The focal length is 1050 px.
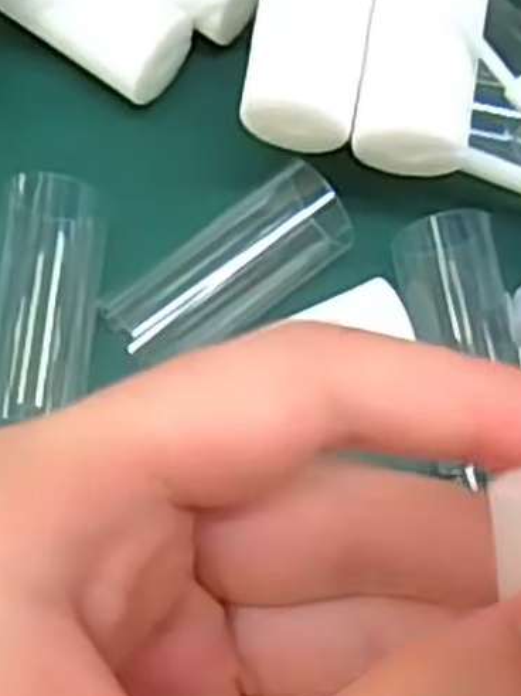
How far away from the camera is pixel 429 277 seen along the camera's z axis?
20.8 cm

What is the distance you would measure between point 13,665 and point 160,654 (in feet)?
0.10

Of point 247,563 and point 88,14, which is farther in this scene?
point 88,14

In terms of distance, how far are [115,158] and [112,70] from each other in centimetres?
1.9

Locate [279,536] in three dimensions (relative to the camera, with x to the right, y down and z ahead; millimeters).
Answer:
(2, 24, 129)

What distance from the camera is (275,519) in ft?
0.42

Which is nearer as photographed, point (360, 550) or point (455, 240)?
point (360, 550)

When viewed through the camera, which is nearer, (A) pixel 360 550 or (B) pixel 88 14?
(A) pixel 360 550

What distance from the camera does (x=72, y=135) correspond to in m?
0.23

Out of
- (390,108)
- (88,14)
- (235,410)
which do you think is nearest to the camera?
(235,410)

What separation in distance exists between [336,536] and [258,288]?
9.1 cm

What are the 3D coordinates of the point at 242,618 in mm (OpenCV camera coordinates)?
(-2, 36, 137)

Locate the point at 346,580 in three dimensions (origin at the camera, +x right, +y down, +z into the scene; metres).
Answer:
(0.011, 0.030, 0.132)

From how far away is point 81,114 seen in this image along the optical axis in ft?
0.76

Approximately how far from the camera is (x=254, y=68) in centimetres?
19.7

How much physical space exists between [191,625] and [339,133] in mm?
104

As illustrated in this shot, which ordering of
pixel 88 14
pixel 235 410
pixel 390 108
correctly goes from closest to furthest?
pixel 235 410
pixel 390 108
pixel 88 14

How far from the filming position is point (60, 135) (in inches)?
9.18

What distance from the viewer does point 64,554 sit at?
107 millimetres

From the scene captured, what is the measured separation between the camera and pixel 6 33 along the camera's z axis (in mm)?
228

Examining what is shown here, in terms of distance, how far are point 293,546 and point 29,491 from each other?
1.42 inches

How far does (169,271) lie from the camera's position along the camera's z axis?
0.21 m
